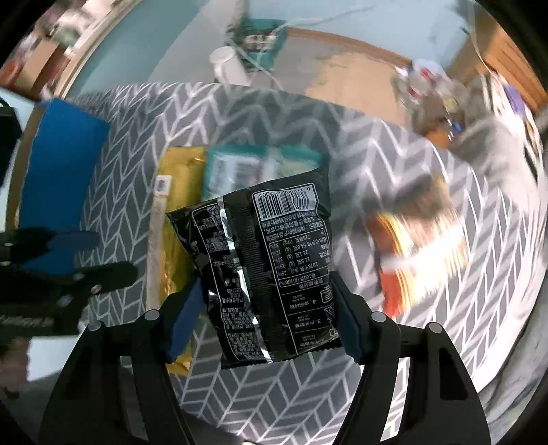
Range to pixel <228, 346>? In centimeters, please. 10.5 cm
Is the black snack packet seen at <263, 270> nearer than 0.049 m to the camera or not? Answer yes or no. no
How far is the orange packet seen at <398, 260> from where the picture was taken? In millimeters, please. 122 mm
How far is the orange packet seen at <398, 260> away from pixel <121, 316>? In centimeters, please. 29.6 cm
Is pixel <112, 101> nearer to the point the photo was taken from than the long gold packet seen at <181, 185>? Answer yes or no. no
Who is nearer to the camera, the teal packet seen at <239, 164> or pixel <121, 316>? the teal packet seen at <239, 164>
